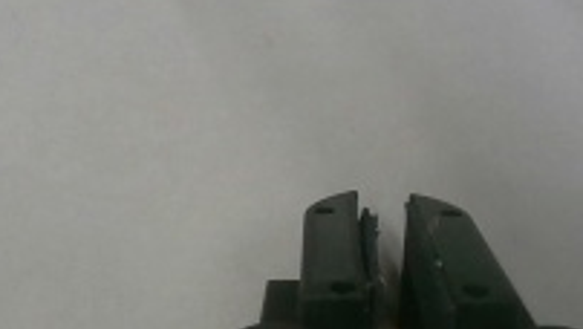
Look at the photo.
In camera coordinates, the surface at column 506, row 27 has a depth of 137 mm.
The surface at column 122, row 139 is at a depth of 130 mm.
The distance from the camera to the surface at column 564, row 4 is 138 mm.
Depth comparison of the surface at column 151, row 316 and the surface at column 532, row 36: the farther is the surface at column 532, row 36.
